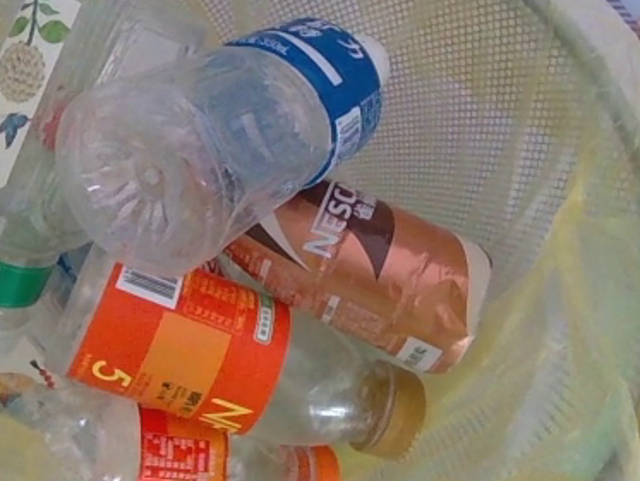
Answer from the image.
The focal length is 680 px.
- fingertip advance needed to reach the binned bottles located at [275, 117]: 5.7 in.
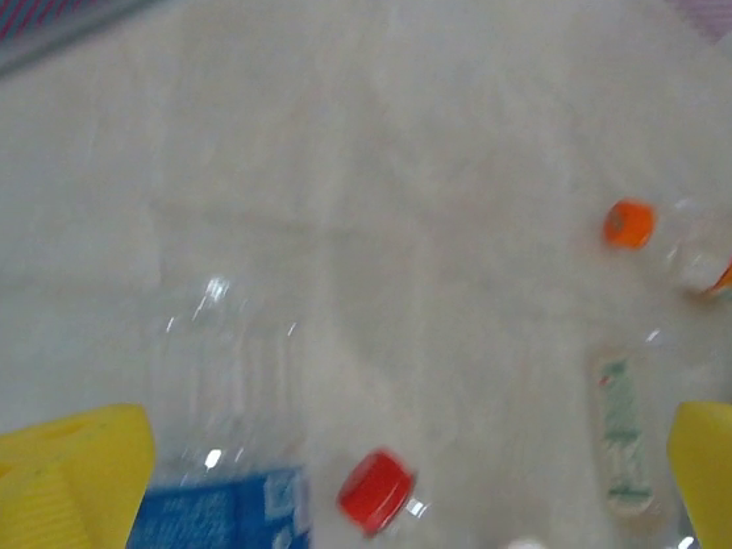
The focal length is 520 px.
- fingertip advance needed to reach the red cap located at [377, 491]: 2.7 in.
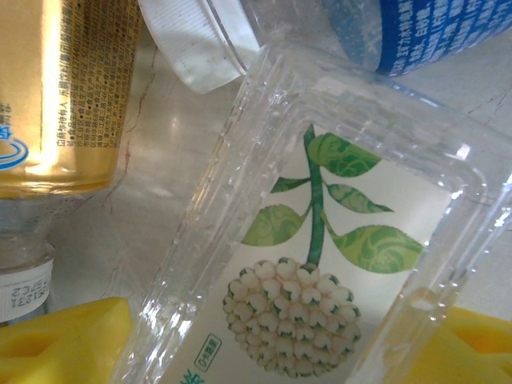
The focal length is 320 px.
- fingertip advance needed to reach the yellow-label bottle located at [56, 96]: 0.4 in.
